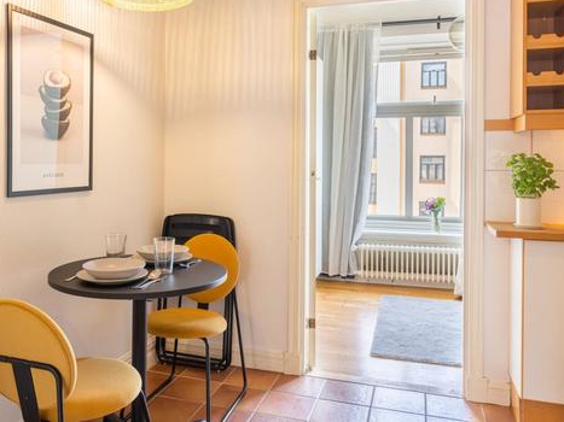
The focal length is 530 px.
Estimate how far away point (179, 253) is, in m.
2.44
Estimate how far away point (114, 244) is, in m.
2.32
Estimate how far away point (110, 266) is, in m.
2.09
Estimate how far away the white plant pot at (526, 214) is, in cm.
250.0
